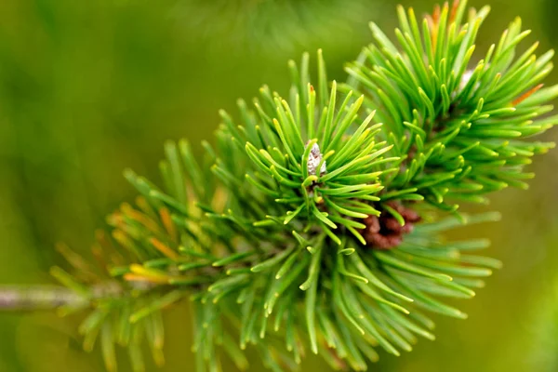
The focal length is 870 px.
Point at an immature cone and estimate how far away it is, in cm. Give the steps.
Pixel: (389, 228)
Edge pixels: (365, 240), (416, 212)
Apparent size = √((416 − 365)² + (240 − 212)²) = 58 px
Actual size ≈ 1.7 cm
Distance = focal length × actual size ÷ apparent size = 870 × 1.7 ÷ 58 = 25.5 cm
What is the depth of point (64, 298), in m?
0.320
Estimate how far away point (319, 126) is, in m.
0.238
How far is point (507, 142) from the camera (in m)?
0.241
